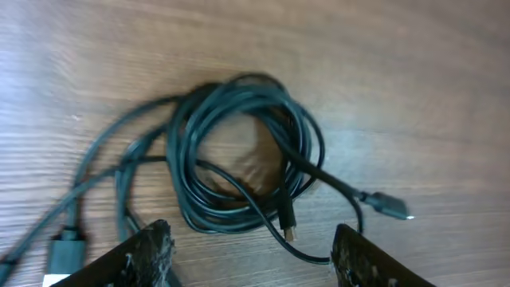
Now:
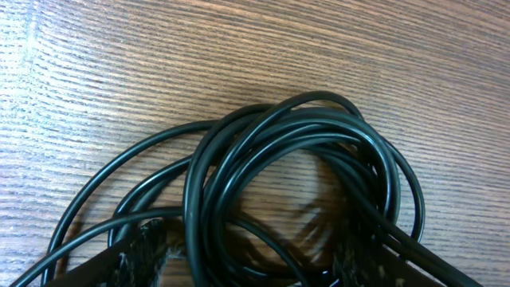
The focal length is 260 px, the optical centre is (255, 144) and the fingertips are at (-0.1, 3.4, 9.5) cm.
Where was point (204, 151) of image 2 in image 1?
[177, 114]
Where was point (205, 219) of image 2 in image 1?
[182, 159]
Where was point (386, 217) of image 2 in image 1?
[300, 153]
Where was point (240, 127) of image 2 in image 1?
[200, 97]
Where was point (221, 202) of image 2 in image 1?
[193, 146]
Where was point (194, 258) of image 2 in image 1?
[178, 184]
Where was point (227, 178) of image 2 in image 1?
[195, 130]
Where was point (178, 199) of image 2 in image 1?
[161, 152]
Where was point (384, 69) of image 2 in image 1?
[305, 56]
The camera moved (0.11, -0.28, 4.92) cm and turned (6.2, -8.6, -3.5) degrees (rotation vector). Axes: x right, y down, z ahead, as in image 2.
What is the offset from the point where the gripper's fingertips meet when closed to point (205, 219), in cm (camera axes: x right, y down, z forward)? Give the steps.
Match in image 1: (182, 159)
Lens distortion: small
Corrected for the turn = (182, 159) rotated by (-6.2, 8.6, 3.5) degrees = (221, 183)
Disparity in y = 183 − 219 = -36 px
Pixels from centre = 183 − 144 = 39 px
Depth = (focal length × move down − pixels from centre × move ahead) ÷ disparity = (260 × (-0.28) − 39 × 4.92) ÷ (-36) = (-72.8 − 191.88) ÷ (-36) = -264.68 ÷ (-36) = 7.4 cm
Right of the camera = (x − centre x) × depth ÷ focal length = (205 − 255) × 7.4 ÷ 260 = -1.4 cm
Down from the camera = (y − centre y) × depth ÷ focal length = (219 − 144) × 7.4 ÷ 260 = 2.1 cm
From the fingertips = (right, down, depth) − fingertips = (-1.4, 2.1, 7.4) − (-0.1, 3.4, 9.5) = (-1.3, -1.3, -2.1) cm
Is that point where the fingertips would close? no
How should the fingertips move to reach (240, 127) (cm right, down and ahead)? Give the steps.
Match in image 1: (200, 97)
Lens distortion: small
Corrected for the turn = (200, 97) rotated by (-6.2, 8.6, 3.5) degrees = (242, 124)
Disparity in y = 124 − 127 = -3 px, too small to triangulate
Depth by eye ≈ 8.7 cm
Right of the camera = (x − centre x) × depth ÷ focal length = (240 − 255) × 8.7 ÷ 260 = -0.5 cm
Down from the camera = (y − centre y) × depth ÷ focal length = (127 − 144) × 8.7 ÷ 260 = -0.6 cm
From the fingertips = (right, down, depth) − fingertips = (-0.5, -0.6, 8.7) − (-0.1, 3.4, 9.5) = (-0.4, -4.0, -0.8) cm
Is that point where the fingertips would close? no
